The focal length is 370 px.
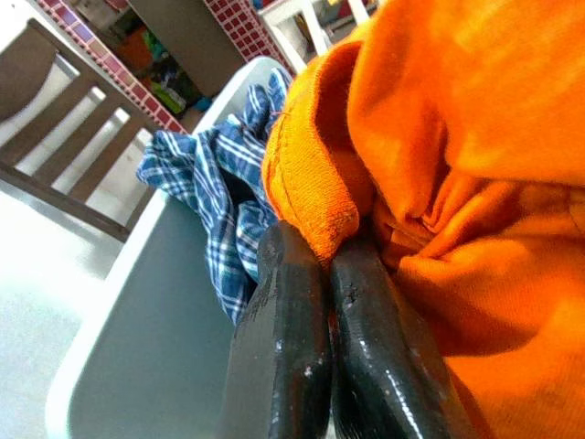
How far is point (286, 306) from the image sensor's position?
63mm

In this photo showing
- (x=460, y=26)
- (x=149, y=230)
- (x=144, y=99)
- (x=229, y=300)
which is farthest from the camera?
(x=144, y=99)

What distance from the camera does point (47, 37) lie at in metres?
0.923

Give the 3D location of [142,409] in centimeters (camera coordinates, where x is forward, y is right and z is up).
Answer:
(21.9, -9.1, -11.3)

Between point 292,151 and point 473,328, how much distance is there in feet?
0.183

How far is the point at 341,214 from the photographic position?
79 millimetres

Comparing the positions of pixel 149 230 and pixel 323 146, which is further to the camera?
pixel 149 230

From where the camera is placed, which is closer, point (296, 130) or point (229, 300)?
point (296, 130)

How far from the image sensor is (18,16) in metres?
0.896

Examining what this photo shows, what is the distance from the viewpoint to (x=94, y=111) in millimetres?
974

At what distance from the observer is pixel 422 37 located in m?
0.069

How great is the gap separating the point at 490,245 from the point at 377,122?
35 mm

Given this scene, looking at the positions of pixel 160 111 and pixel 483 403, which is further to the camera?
pixel 160 111

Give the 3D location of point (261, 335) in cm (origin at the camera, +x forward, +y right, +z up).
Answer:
(6.2, -0.6, -1.9)

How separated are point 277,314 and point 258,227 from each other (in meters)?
0.135

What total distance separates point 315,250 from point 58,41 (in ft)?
3.747

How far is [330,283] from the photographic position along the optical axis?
0.077 m

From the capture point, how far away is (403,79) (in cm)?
7.2

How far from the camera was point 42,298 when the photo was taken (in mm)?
846

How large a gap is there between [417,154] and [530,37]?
0.087 feet

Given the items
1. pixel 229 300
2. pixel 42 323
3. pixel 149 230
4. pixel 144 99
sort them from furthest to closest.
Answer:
pixel 144 99 → pixel 42 323 → pixel 149 230 → pixel 229 300

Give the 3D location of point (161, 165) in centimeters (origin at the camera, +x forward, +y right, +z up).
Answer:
(27.1, -9.8, 4.0)

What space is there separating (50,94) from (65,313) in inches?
21.57
